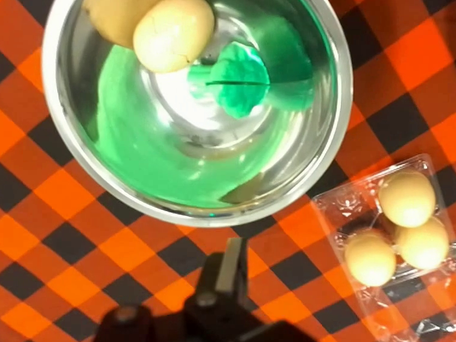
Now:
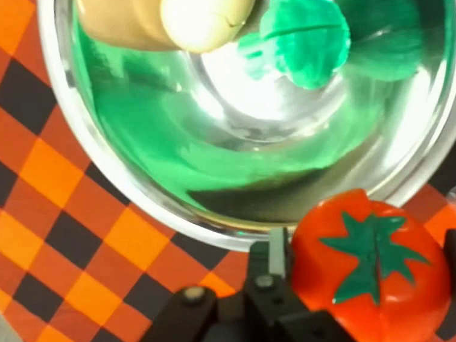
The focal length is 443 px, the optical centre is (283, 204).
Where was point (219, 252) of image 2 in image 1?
[136, 211]
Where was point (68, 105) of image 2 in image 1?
[52, 96]
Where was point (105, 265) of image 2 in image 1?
[28, 208]
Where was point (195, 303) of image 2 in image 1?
on the gripper
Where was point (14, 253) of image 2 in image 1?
out of view
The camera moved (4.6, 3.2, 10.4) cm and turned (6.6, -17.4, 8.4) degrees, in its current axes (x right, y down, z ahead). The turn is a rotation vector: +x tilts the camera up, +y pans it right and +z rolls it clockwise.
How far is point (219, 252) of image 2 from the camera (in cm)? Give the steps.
Same point in image 1: (136, 211)
Lens distortion: small
Corrected for the turn = (136, 211) rotated by (-6.6, 17.4, -8.4) degrees = (281, 272)
Disparity in x = 281 - 219 = 62 px
Pixels from centre = 281 - 283 = -2 px
Depth = (focal length * move right - pixels from centre * move ahead) / disparity = (443 * 4.6 - (-2) * 10.4) / 62 = (2037.8 - (-20.8)) / 62 = 2058.6 / 62 = 33.2 cm
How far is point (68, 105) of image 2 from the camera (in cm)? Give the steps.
Same point in image 1: (52, 96)
Lens distortion: small
Corrected for the turn = (52, 96) rotated by (-6.6, 17.4, -8.4) degrees = (198, 179)
Disparity in x = 198 - 68 = 130 px
Pixels from centre = 198 - 283 = -85 px
Depth = (focal length * move right - pixels from centre * move ahead) / disparity = (443 * 4.6 - (-85) * 10.4) / 130 = (2037.8 - (-884)) / 130 = 2921.8 / 130 = 22.5 cm
